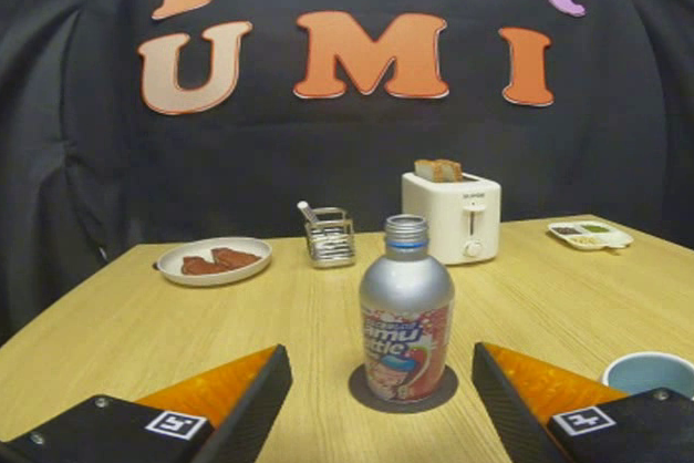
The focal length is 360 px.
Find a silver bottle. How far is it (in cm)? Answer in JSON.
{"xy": [407, 285], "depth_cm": 21.8}
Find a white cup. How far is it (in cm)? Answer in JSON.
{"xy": [639, 373], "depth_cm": 17.4}
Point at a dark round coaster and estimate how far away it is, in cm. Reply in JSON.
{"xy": [358, 387], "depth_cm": 28.5}
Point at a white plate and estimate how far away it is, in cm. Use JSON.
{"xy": [200, 248], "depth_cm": 60.6}
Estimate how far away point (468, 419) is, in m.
0.24
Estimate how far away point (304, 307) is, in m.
0.43
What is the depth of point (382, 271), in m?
0.23
